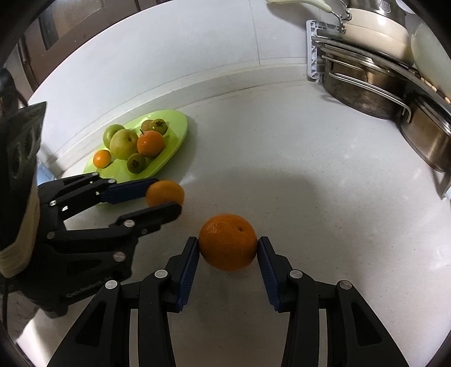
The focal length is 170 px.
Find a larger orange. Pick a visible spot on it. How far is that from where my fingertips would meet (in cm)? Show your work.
Where the fingertips would meet: pixel (229, 241), depth ~ 12.9 cm
Larger orange: pixel (228, 242), depth ~ 10.3 cm
Ahead = object depth - fingertip depth = 10.3 - 12.9 = -2.6 cm
Right of the fingertips ~ -0.1 cm
Down from the fingertips ~ -0.7 cm
Straight-line distance = sqrt(ahead**2 + right**2 + down**2) = sqrt((-2.6)**2 + (-0.1)**2 + (-0.7)**2) = 2.7 cm
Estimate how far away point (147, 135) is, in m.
0.213
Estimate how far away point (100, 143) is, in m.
0.330
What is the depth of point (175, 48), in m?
0.244
